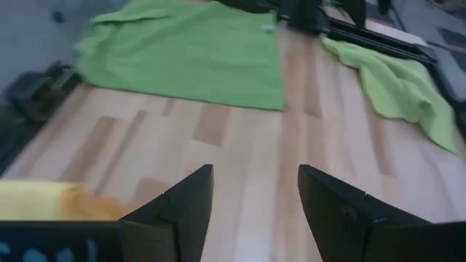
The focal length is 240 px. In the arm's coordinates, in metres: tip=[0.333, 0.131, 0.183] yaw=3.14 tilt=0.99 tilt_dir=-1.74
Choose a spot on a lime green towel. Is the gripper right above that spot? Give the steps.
Lime green towel: at (173, 48)
Where the gripper would land: (201, 246)
Offset right in the image ≈ -0.080 m
Offset up in the image ≈ 0.334 m
Image right, in the arm's axes = (cos(yaw), sin(yaw)) = (cos(3.14), sin(3.14)) = (-1.000, 0.002)
Image up, in the arm's axes = (-sin(yaw), cos(yaw)) = (-0.002, -1.000)
Move = offset right · image right + offset up · image up = -0.080 · (-1.000, 0.002) + 0.334 · (-0.002, -1.000) = (0.079, -0.334) m
Target = tip + move = (0.333, 0.131) + (0.079, -0.334) = (0.412, -0.203) m
Distance to move = √(0.079² + (-0.334)²) = 0.343 m
Lined up (within 0.02 m)? 0.343 ≥ 0.02, so no
